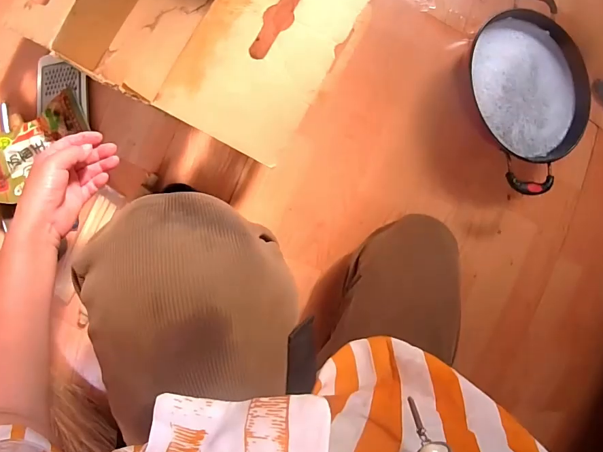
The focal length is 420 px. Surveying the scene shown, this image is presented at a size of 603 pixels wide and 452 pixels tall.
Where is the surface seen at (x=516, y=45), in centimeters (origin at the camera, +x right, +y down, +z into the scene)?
(34.7, -28.6, 56.3)

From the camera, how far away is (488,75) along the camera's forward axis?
0.564m

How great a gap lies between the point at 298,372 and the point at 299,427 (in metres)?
0.128

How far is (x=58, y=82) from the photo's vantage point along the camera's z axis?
21.75 inches

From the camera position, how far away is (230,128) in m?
0.451

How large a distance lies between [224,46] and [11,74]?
17.07 inches

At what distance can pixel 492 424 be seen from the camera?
0.806 feet

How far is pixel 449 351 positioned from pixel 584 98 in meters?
0.477

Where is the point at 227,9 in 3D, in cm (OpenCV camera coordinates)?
(-8.8, -24.6, 42.7)

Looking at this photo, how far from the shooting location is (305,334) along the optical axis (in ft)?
0.969

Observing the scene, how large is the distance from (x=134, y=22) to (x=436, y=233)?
1.824 ft

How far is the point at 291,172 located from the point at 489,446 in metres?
0.476

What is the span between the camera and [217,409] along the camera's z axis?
7.74 inches

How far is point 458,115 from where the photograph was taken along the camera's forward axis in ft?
2.104

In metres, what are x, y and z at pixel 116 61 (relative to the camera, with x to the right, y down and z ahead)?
(-0.293, -0.248, 0.568)

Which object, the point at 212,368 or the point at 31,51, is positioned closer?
the point at 212,368

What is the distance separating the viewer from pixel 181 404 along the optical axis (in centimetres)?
19.9

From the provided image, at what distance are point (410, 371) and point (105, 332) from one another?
244mm

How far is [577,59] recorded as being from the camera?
54.9 cm
